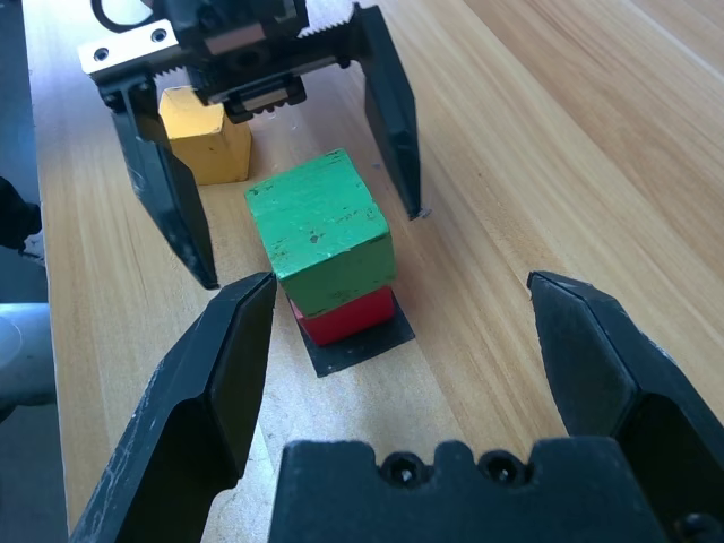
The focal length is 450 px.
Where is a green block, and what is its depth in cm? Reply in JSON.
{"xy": [322, 226], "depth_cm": 15.8}
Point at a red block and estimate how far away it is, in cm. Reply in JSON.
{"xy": [373, 308], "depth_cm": 20.8}
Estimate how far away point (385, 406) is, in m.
0.202
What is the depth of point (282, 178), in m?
0.170
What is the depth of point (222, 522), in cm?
19.0
